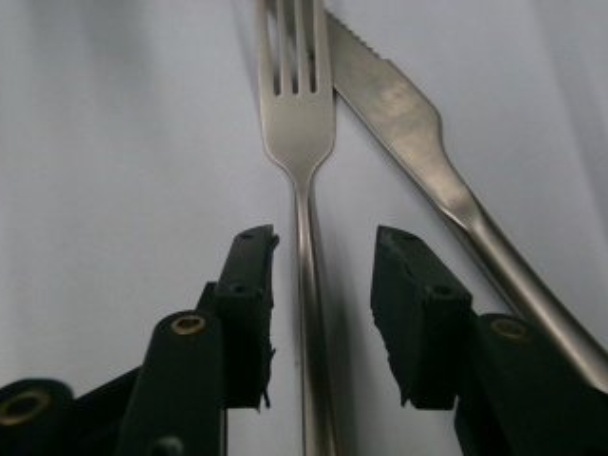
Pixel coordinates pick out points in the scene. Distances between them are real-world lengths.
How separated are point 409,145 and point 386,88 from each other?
20mm

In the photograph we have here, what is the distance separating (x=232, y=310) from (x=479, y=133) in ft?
0.329

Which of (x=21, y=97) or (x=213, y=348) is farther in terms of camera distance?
(x=21, y=97)

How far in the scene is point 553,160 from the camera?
5.14 inches

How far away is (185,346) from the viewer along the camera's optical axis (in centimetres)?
6.2

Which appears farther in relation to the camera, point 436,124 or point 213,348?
point 436,124

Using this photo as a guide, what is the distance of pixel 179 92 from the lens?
13.3cm

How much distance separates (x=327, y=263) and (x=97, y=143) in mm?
84

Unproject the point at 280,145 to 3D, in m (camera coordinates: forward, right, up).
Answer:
(0.130, -0.008, 0.026)

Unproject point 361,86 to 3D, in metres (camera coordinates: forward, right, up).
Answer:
(0.131, 0.018, 0.045)

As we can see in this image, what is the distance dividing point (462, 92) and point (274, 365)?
103mm

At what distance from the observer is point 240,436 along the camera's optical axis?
118mm

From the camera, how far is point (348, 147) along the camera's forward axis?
0.429 feet

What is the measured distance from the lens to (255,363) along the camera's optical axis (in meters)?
0.074

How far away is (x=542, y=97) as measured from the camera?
0.133 m

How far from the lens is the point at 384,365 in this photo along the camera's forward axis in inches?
4.79
